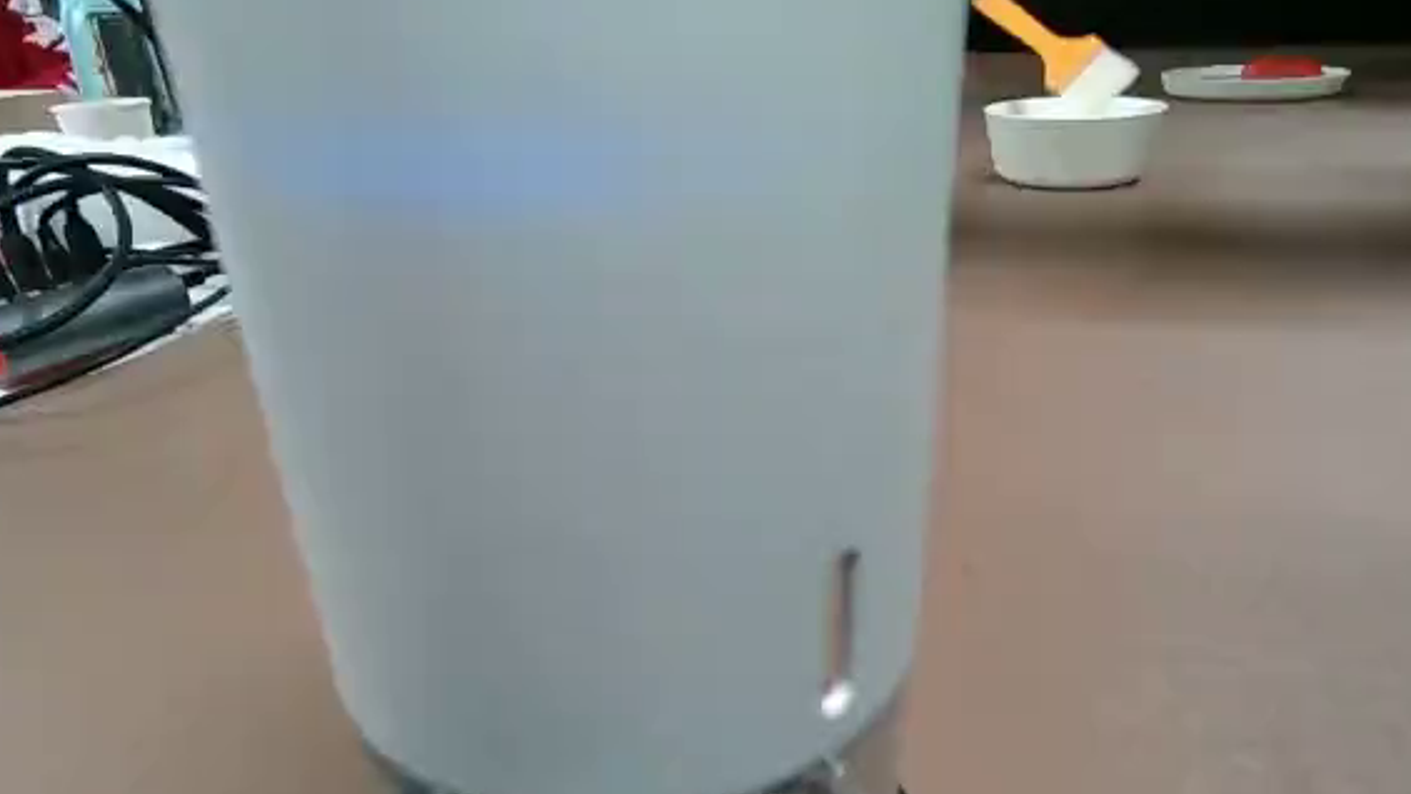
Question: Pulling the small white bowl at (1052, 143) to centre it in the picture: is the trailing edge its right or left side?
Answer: right

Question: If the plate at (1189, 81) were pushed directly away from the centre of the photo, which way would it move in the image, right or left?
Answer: right

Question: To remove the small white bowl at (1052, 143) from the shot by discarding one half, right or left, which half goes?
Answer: right

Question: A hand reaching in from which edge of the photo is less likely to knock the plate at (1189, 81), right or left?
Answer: left

